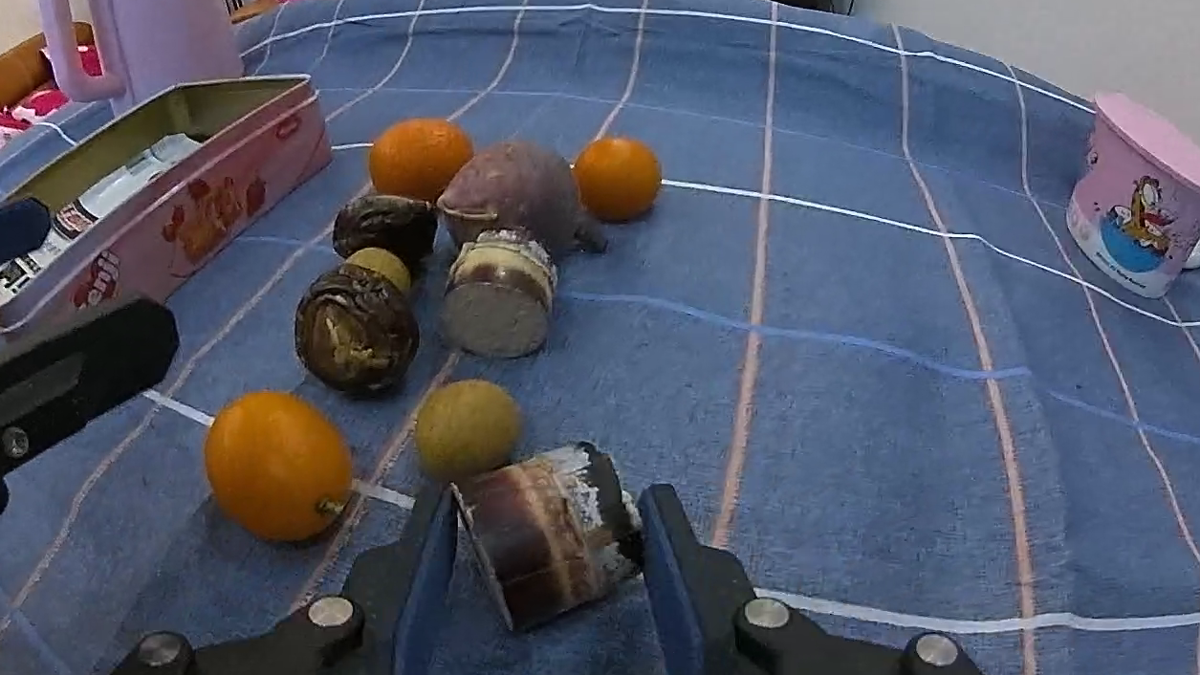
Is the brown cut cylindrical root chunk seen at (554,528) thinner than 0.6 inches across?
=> no
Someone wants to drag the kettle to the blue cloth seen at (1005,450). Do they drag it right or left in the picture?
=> right
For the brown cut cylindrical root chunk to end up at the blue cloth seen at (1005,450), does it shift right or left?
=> right
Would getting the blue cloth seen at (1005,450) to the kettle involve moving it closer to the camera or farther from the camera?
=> farther
